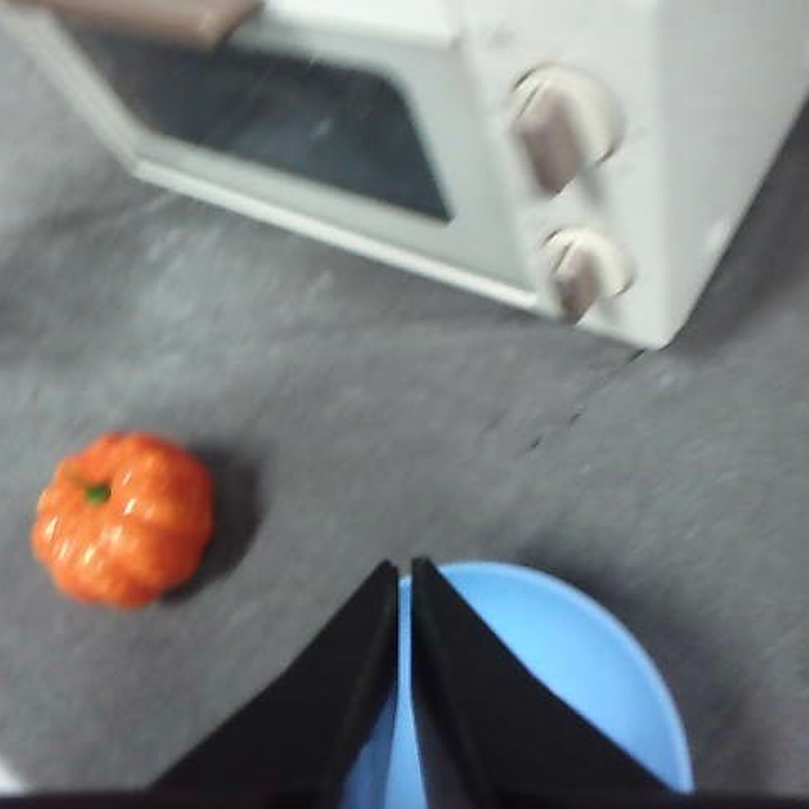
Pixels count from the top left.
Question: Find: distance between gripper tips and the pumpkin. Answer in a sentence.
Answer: It measures 25.2 centimeters.

